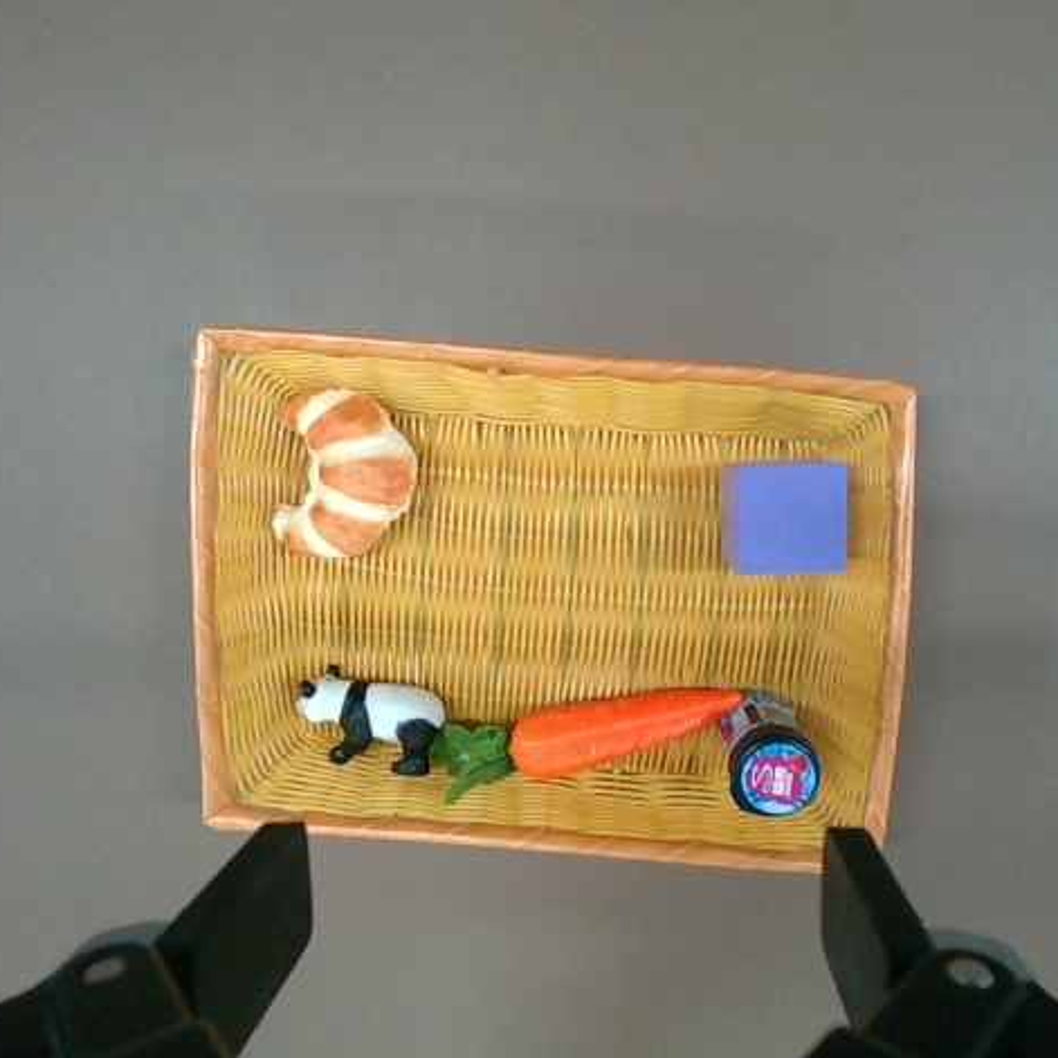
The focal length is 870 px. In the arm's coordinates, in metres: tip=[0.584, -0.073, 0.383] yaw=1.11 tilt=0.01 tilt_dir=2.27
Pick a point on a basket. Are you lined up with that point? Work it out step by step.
Basket: pixel (551, 571)
Spot straight below the gripper: (603, 598)
Error right in the picture ≈ -0.032 m
Error up in the picture ≈ 0.018 m
Picture right, in the arm's axes = (cos(yaw), sin(yaw)) = (cos(1.11), sin(1.11)) = (0.445, 0.896)
Picture up, in the arm's axes = (-sin(yaw), cos(yaw)) = (-0.896, 0.445)
Move = error right × picture right + error up × picture up = -0.032 × (0.445, 0.896) + 0.018 × (-0.896, 0.445) = (-0.030, -0.021) m
Goal = tip + move = (0.584, -0.073) + (-0.030, -0.021) = (0.554, -0.094) m
Length of the move = √((-0.030)² + (-0.021)²) = 0.037 m
Lined up (within 0.02 m)? 0.037 ≥ 0.02, so no
